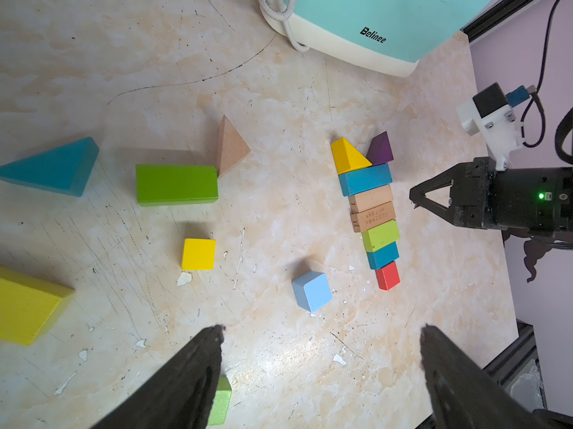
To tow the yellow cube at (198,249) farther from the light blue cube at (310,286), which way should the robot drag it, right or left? Left.
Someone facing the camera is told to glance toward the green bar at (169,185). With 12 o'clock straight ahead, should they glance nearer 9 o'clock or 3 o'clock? 3 o'clock.
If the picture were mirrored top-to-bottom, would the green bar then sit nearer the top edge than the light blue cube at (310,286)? No.
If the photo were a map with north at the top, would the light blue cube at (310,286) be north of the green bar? No.
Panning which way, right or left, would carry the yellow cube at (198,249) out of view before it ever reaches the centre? Right.
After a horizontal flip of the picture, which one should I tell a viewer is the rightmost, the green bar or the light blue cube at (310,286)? The green bar.
